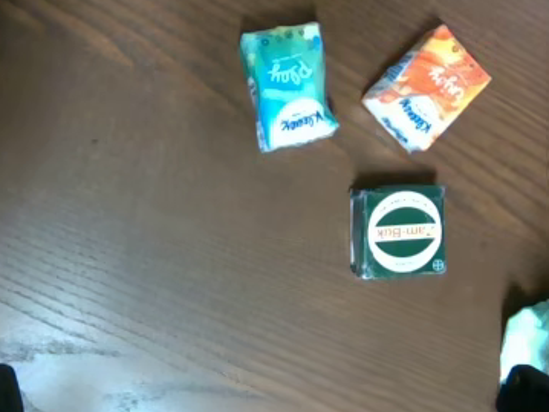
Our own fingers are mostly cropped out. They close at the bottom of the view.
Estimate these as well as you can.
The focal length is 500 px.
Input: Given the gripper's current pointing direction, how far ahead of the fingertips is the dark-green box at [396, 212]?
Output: Approx. 9.4 inches
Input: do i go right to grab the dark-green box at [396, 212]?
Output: Yes
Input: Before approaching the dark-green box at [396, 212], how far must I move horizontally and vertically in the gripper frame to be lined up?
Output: Right by 3.8 inches / down by 2.9 inches
